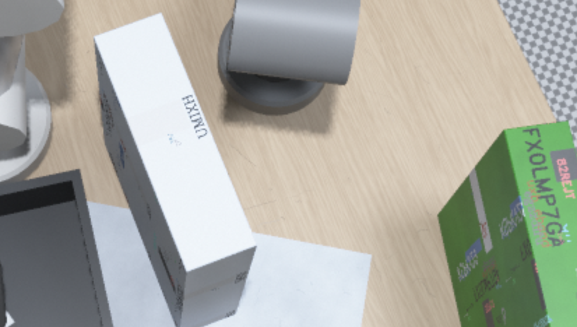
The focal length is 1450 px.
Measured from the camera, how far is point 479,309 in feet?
4.239

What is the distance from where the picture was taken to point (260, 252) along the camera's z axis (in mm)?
1371

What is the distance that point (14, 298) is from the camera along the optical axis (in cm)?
133.6

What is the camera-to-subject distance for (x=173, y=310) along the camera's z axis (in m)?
1.298

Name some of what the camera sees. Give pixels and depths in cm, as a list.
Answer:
- box (172, 175): 108.4 cm

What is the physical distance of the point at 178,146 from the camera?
109.0 centimetres

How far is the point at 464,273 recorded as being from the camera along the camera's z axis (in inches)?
52.24
